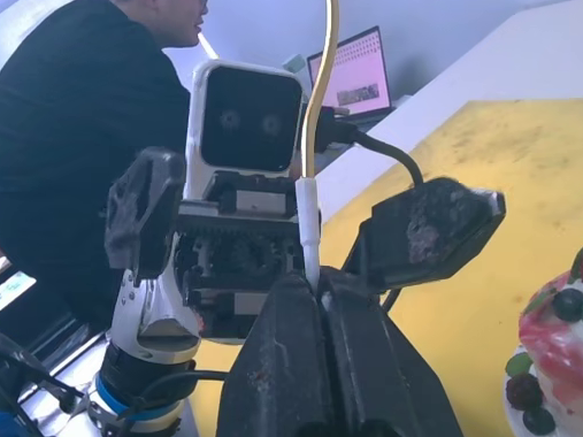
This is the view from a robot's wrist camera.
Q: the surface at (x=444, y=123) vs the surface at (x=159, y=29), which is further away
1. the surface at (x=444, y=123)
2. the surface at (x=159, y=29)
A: 2. the surface at (x=159, y=29)
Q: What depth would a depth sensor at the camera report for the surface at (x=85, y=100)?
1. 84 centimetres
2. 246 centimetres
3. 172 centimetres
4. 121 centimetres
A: 1. 84 centimetres
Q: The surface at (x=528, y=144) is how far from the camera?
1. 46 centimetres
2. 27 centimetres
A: 1. 46 centimetres
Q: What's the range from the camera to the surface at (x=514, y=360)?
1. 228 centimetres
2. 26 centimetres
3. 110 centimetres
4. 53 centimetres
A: 2. 26 centimetres
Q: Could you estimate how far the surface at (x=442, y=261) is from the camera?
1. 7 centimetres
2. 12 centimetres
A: 2. 12 centimetres
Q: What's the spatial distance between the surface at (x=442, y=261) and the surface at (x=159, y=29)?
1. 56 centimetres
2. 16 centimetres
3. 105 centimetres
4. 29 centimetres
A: 3. 105 centimetres
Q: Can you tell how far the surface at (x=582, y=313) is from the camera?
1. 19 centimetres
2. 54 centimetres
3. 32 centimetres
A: 1. 19 centimetres
